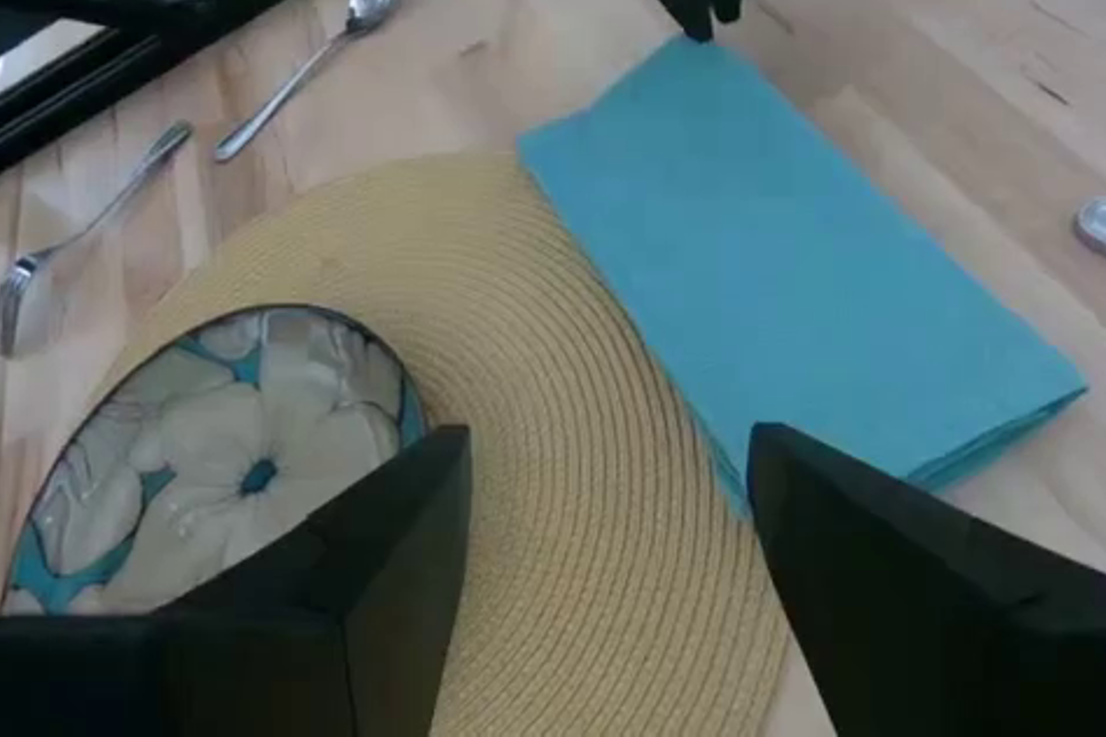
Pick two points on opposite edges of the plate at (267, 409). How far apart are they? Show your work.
Physical size ≈ 20.1 cm
Opposite edges: (6, 597), (372, 335)
Size in pixels = √((372 − 6)² + (597 − 335)²) = 450 px
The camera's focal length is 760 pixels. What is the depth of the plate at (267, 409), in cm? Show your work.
Distance = focal length × physical size ÷ size in pixels = 760 × 20.1 ÷ 450 = 33.9 cm
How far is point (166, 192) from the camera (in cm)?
49.6
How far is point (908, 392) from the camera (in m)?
0.251
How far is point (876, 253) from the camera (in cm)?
28.3
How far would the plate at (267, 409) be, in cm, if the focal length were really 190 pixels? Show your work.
Distance = focal length × physical size ÷ size in pixels = 190 × 20.1 ÷ 450 = 8.5 cm
